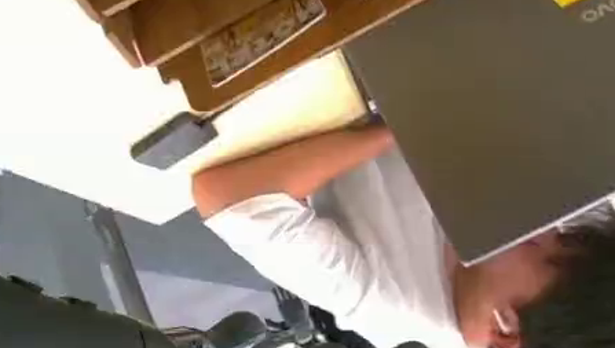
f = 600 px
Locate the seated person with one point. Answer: (409, 268)
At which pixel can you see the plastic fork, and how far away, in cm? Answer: not in the image
